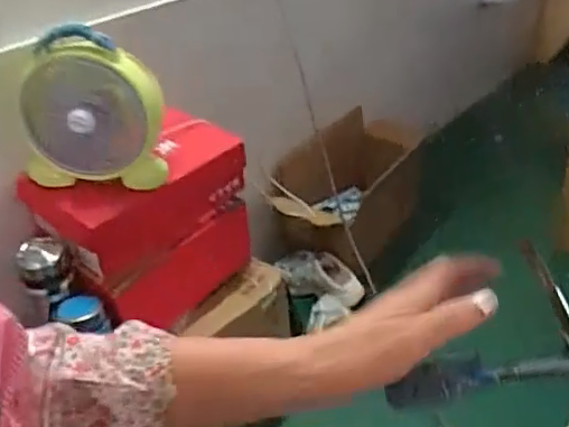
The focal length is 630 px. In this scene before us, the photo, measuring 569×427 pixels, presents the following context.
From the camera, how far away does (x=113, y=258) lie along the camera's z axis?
1076 millimetres

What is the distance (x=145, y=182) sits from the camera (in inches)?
41.21

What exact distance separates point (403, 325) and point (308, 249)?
1.24 metres

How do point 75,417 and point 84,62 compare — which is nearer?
point 75,417

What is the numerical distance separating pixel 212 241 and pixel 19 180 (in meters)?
0.33

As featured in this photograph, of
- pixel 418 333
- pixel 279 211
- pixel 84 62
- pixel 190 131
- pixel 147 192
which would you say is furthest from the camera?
pixel 279 211

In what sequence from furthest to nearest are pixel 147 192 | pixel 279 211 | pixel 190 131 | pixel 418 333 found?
pixel 279 211, pixel 190 131, pixel 147 192, pixel 418 333

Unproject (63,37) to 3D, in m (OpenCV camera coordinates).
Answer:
(-0.329, -0.265, 0.961)

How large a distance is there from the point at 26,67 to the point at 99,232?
0.913 feet

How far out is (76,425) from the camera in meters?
0.38

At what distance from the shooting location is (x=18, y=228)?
1093mm

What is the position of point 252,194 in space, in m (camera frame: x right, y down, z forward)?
(-0.076, -0.049, 1.568)

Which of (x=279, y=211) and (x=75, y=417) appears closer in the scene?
(x=75, y=417)

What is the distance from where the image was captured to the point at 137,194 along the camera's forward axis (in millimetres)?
1052

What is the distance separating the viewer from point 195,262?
3.815 ft

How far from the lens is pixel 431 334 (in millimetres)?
374

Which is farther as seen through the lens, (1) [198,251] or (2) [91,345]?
(1) [198,251]

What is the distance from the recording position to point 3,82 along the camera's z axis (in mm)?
1006

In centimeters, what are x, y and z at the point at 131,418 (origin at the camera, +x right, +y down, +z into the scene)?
(-8.6, 11.6, 38.6)

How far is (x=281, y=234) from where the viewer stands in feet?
5.22

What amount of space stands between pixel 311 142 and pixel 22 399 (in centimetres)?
139.4

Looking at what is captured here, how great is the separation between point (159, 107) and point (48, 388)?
2.360ft

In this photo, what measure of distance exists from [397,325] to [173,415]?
0.14 metres
